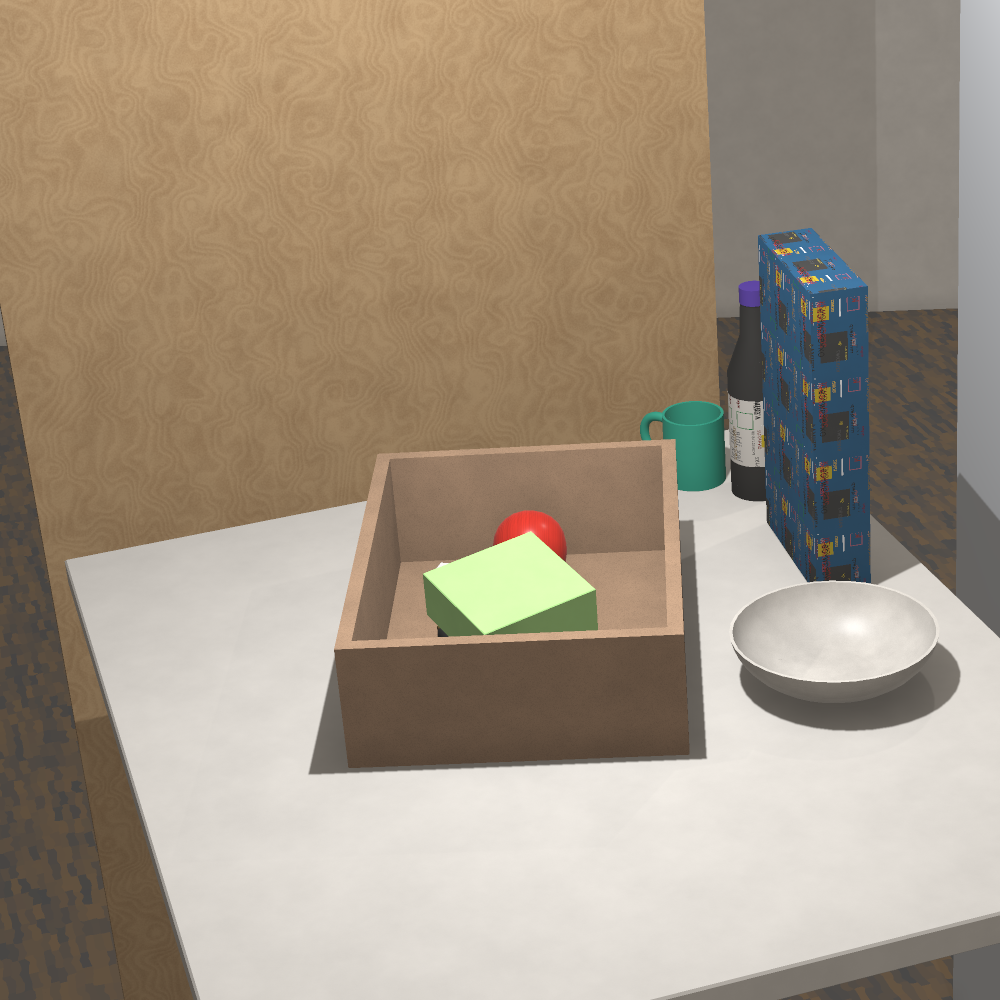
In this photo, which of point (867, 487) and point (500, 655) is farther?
point (867, 487)

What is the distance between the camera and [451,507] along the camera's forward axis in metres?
2.42

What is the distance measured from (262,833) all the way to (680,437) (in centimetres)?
73.0

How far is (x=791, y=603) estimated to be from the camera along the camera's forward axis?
88.23 inches

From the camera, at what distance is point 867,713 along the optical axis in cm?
212.1

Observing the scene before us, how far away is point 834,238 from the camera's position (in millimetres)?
5293

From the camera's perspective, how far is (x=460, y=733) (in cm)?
208.4

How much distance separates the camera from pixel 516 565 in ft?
7.08

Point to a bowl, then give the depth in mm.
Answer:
(834, 640), 2228 mm

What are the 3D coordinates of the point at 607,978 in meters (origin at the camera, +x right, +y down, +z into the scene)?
(0.081, 0.362, 1.807)

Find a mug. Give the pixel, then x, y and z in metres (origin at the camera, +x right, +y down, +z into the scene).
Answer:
[693, 442], at (0.205, -0.061, 2.528)

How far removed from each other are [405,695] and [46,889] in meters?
1.65

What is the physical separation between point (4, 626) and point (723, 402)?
1569 mm

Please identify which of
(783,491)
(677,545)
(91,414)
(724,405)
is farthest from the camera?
(724,405)

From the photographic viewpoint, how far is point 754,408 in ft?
8.11

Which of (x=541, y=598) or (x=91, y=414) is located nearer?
(x=541, y=598)

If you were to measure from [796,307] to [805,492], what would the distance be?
0.611 feet

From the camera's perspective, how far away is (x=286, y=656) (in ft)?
7.53

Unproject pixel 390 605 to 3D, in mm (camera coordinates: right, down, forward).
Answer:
(-108, 104, 2347)
